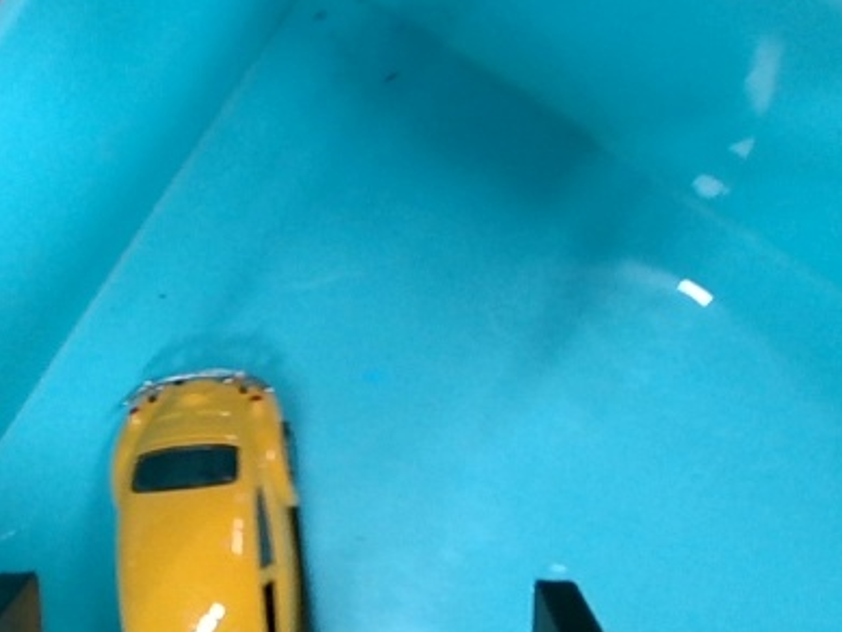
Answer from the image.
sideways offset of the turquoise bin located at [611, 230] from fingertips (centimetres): right by 8.2
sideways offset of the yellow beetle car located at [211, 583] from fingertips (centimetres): left by 2.1
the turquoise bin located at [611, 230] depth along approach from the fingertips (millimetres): 70
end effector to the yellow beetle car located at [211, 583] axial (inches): 1.1
